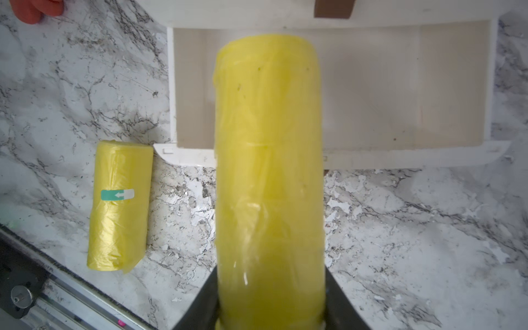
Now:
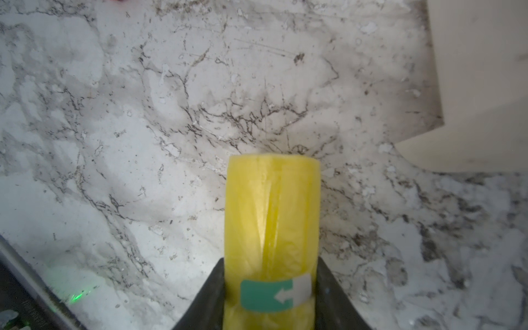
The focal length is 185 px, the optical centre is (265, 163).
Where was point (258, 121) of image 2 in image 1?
[133, 125]
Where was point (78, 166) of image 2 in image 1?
[10, 137]
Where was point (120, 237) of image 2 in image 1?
[47, 185]
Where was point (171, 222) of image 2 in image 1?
[81, 177]
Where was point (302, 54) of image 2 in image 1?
[157, 92]
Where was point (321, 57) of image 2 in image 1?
[165, 96]
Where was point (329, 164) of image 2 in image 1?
hidden
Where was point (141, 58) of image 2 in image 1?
[57, 71]
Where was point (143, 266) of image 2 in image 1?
[63, 202]
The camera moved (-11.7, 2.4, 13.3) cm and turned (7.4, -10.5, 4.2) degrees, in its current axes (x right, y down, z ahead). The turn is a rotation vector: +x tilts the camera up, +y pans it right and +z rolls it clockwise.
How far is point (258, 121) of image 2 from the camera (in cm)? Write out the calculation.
Match in image 1: (133, 125)
Lens distortion: small
With the camera's turn undone = (133, 125) rotated by (-7.4, 10.5, -4.2) degrees = (179, 159)
Shift in x = 179 - 258 = -79 px
Pixels from centre = 179 - 265 = -86 px
Depth = (focal length · move right - pixels from centre · move ahead) / shift = (185 · (-11.7) - (-86) · 13.3) / (-79) = (-2164.5 - (-1143.8)) / (-79) = -1020.7 / (-79) = 12.9 cm
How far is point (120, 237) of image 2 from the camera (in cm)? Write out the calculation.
Match in image 1: (47, 185)
Lens distortion: small, but non-square pixels can throw off triangulation
Depth by eye ≈ 15.0 cm
